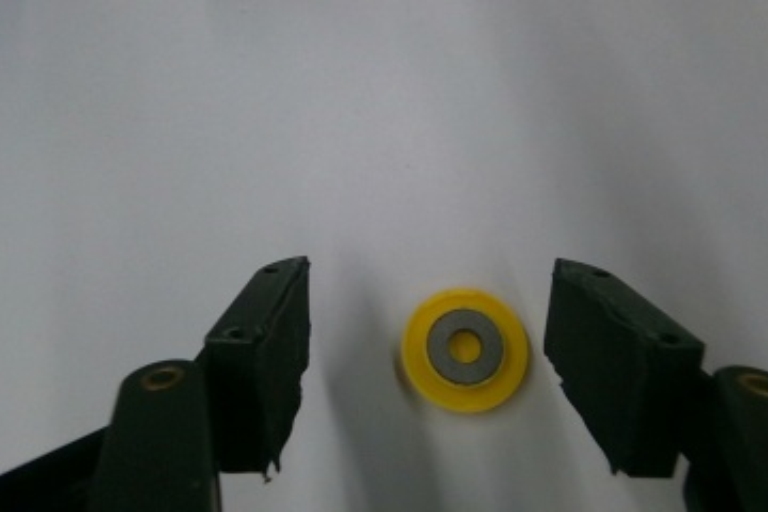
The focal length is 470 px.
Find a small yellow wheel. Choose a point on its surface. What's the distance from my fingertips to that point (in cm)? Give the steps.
Where the fingertips would meet: pixel (419, 282), depth ≈ 11.2 cm
Small yellow wheel: pixel (464, 336), depth ≈ 11.3 cm
Ahead = object depth − fingertip depth = 11.3 − 11.2 = 0.1 cm
Right of the fingertips ≈ 1.1 cm
Down from the fingertips ≈ 1.3 cm
Total distance = √(ahead² + right² + down²) = √(0.1² + 1.1² + 1.3²) = 1.7 cm
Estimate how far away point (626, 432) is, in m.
0.07
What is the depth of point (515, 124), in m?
0.14
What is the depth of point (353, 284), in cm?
12.4
